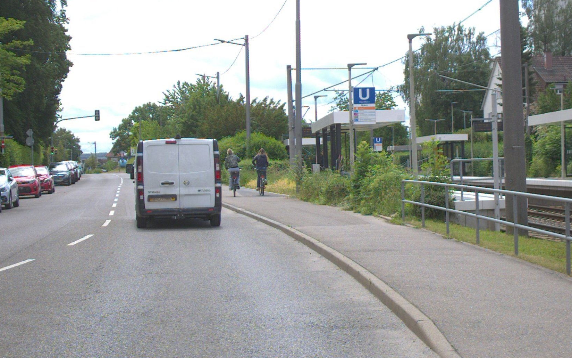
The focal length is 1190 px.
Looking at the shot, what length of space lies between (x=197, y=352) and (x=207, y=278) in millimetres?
5534

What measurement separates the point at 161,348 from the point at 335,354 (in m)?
1.41

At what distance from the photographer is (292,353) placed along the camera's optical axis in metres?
9.27

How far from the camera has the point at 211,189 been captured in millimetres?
24877

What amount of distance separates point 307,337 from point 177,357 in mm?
1471

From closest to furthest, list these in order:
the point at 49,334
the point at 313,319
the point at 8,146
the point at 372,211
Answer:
the point at 49,334 → the point at 313,319 → the point at 372,211 → the point at 8,146

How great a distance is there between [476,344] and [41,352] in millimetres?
3387

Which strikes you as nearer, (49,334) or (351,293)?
(49,334)

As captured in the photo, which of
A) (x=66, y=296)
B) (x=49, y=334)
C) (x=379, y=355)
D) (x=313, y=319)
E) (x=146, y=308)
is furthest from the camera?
(x=66, y=296)

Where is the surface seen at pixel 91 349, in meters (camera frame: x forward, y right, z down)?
(9.37, -1.53, 1.34)

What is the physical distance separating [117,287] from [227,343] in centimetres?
442

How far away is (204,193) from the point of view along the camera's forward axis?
81.6 ft

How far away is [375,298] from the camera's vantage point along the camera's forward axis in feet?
41.1

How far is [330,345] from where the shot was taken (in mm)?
9641

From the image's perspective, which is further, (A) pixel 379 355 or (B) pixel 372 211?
(B) pixel 372 211

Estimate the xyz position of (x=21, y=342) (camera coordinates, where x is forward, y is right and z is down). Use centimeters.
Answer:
(962, -215, 132)

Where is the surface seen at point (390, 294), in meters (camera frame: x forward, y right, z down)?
(12.05, 1.06, 1.16)

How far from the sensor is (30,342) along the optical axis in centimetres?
961

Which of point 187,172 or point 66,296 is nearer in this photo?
point 66,296

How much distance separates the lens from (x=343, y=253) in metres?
16.8

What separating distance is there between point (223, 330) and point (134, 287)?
3665 millimetres

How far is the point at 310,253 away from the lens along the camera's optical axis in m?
18.2

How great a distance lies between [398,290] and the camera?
12260 mm
